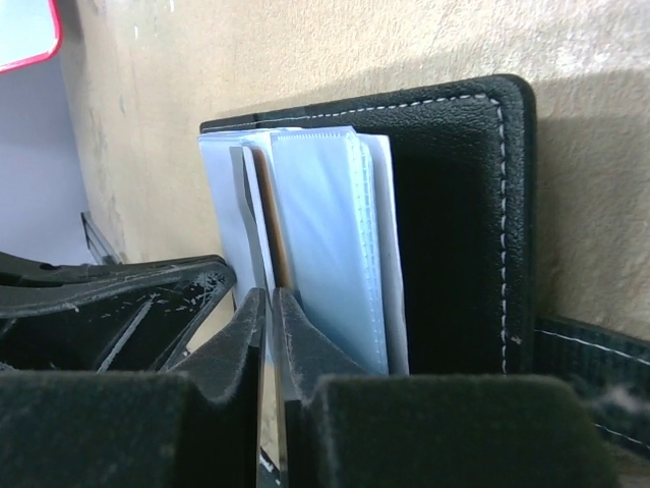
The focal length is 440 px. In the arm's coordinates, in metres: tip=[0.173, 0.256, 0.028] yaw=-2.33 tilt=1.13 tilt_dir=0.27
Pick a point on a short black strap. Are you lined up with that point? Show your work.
Short black strap: pixel (631, 378)
Going straight down, the gripper lands at: (315, 283)
Gap right in the image ≈ 0.093 m
Gap up in the image ≈ 0.025 m (measured in the arm's xy plane; from this camera angle, the point appears below the landing spot)
Image right, in the arm's axes = (cos(yaw), sin(yaw)) = (cos(-2.33), sin(-2.33)) = (-0.688, -0.725)
Image up, in the arm's axes = (-sin(yaw), cos(yaw)) = (0.725, -0.688)
Move = gap right * image right + gap up * image up = 0.093 * (-0.688, -0.725) + 0.025 * (0.725, -0.688) = (-0.046, -0.085) m
Goal = tip + move = (0.173, 0.256) + (-0.046, -0.085) = (0.127, 0.171) m
Distance to move = sqrt((-0.046)^2 + (-0.085)^2) = 0.097 m
Lined up (within 0.02 m)? 0.097 >= 0.02, so no
